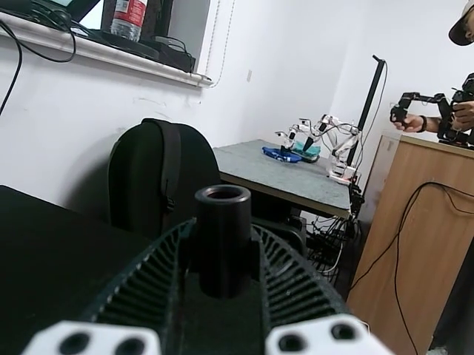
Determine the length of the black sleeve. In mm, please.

41 millimetres

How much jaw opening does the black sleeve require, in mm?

20 millimetres

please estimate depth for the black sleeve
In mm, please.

117 millimetres

